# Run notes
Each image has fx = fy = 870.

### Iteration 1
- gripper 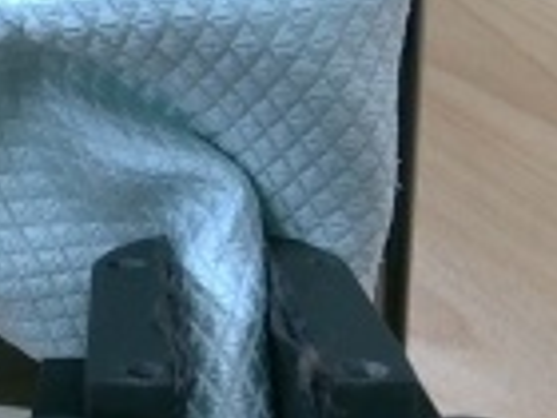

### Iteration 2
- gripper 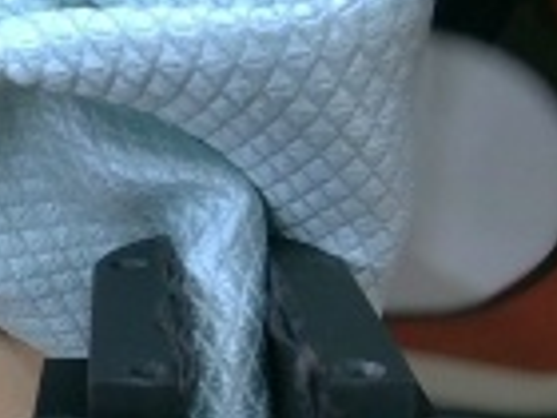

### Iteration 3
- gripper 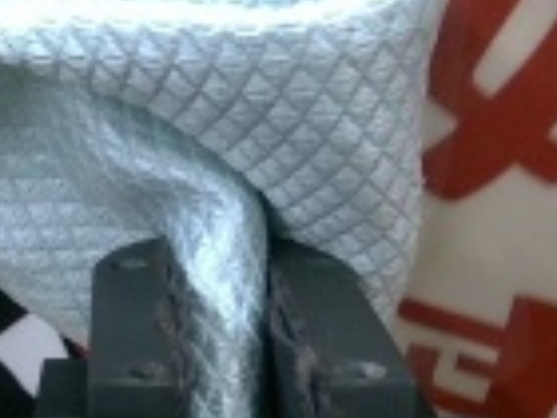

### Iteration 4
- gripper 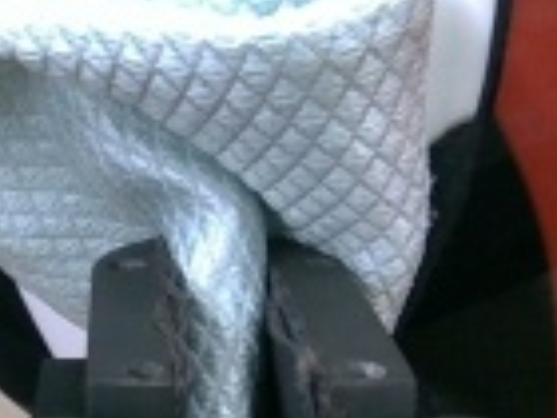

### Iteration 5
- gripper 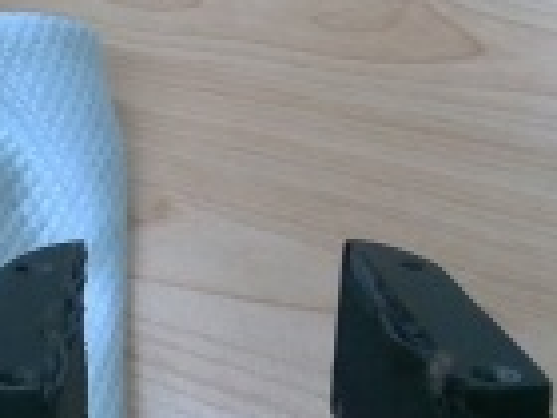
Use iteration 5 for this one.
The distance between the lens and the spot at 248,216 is 0.18 metres.
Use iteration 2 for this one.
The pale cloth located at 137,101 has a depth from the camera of 0.08 metres.
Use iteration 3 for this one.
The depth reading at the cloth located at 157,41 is 0.08 metres.
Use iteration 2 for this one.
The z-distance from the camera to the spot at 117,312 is 0.08 metres.
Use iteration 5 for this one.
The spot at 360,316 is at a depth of 0.09 metres.
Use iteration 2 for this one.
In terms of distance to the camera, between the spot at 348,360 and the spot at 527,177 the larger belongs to the spot at 527,177.
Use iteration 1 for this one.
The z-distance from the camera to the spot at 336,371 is 0.07 metres.
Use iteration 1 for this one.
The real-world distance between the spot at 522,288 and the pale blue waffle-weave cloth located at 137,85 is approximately 0.11 metres.
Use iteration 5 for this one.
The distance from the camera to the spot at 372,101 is 0.19 metres.
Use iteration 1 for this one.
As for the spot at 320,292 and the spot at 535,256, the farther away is the spot at 535,256.
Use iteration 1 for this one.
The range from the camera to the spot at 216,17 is 0.08 metres.
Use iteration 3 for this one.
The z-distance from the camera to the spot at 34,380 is 0.14 metres.
